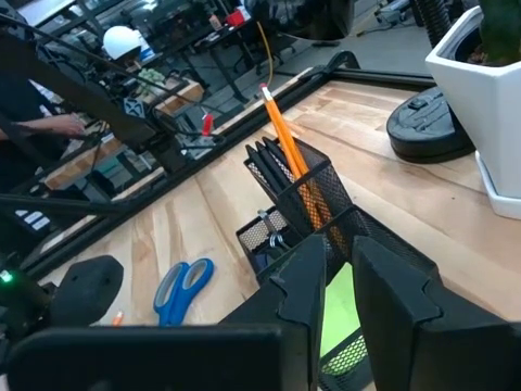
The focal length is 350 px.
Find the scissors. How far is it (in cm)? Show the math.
Pixel: (176, 292)
Opposite edges: (160, 320), (199, 259)
Apparent size = sqrt((199 - 160)^2 + (320 - 259)^2) = 72 px
True size ≈ 8.0 cm
Depth = focal length * true size / apparent size = 350 * 8.0 / 72 = 38.9 cm
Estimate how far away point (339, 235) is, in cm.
31.0
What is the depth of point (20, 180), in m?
1.516
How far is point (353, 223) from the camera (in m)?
0.310
